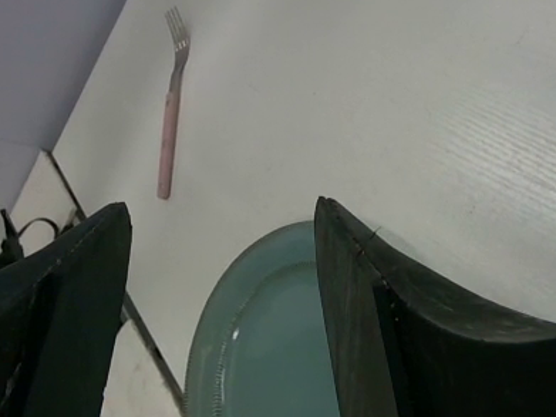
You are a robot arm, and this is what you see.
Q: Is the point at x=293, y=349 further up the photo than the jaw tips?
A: No.
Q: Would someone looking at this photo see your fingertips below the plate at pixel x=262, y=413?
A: No.
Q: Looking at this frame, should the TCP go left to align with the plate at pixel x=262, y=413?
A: no
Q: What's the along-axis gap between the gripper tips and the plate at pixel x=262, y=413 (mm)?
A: The plate at pixel x=262, y=413 is 20 millimeters ahead.
